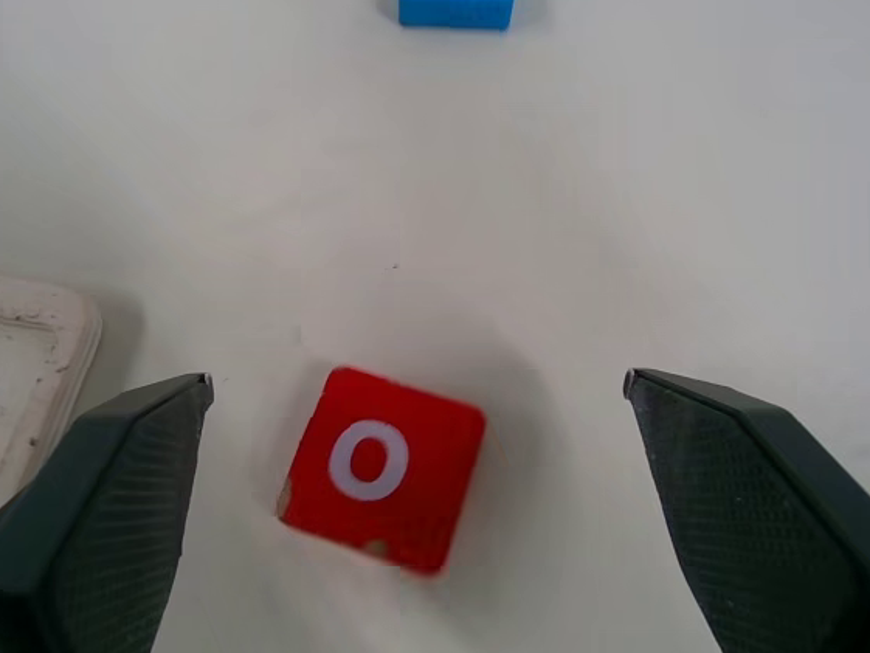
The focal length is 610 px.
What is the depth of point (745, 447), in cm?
7.1
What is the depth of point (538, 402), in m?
0.13
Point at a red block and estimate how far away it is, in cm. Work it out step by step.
Position in the image: (388, 450)
Endpoints: (301, 441), (464, 495)
Span in the image = √((464 - 301)² + (495 - 441)²) = 172 px
Actual span ≈ 3.3 cm
Distance from the camera = focal length · actual span / span in the image = 610 · 3.3 / 172 = 11.7 cm
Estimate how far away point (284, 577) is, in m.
0.12
